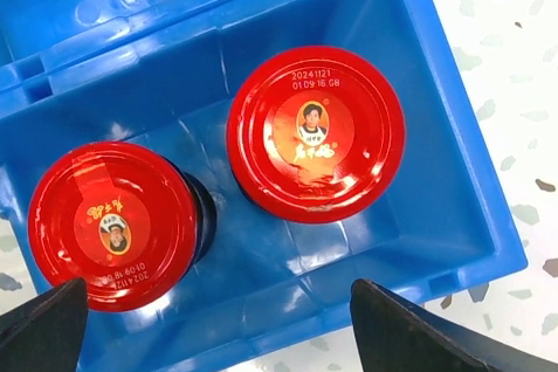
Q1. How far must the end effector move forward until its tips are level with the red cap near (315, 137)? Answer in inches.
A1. 2.1

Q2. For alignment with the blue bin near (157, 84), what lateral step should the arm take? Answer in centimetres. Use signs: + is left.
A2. 3.1

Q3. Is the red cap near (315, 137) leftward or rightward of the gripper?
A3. right

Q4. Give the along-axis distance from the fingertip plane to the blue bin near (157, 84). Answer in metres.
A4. 0.124

